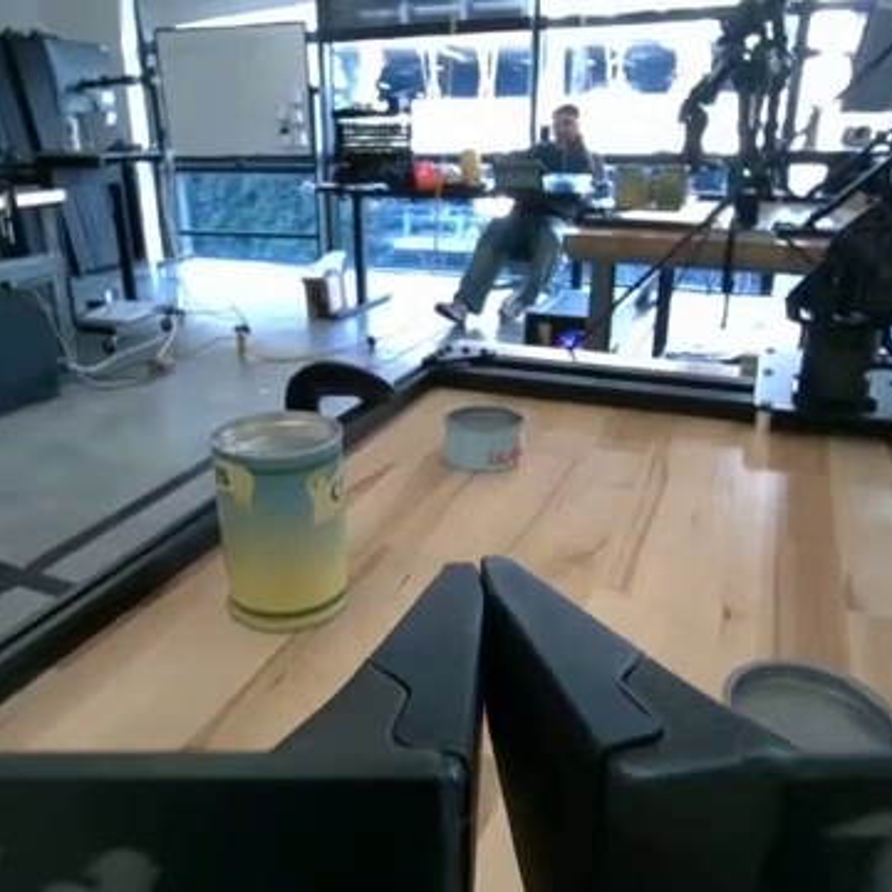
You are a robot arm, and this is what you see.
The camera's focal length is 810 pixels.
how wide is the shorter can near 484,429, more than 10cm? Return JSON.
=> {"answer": false}
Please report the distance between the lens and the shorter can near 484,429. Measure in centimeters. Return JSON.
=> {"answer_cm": 62.2}
